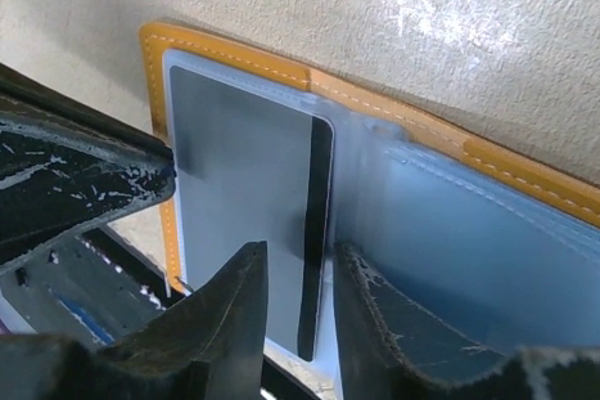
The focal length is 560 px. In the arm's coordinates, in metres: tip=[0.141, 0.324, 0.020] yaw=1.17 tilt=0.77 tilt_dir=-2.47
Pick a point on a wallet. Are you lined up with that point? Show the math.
Wallet: at (535, 261)
Where the gripper would land if it went straight down: (310, 251)
Error right in the image: about 0.056 m
Error up in the image: about 0.024 m
Image right, in the arm's axes = (cos(yaw), sin(yaw)) = (cos(1.17), sin(1.17)) = (0.390, 0.921)
Image up, in the arm's axes = (-sin(yaw), cos(yaw)) = (-0.921, 0.390)
Move = error right * image right + error up * image up = 0.056 * (0.390, 0.921) + 0.024 * (-0.921, 0.390) = (0.000, 0.061) m
Goal = tip + move = (0.141, 0.324) + (0.000, 0.061) = (0.141, 0.385) m
Distance to move = sqrt(0.000^2 + 0.061^2) = 0.061 m
Lined up (within 0.02 m)? 0.061 >= 0.02, so no
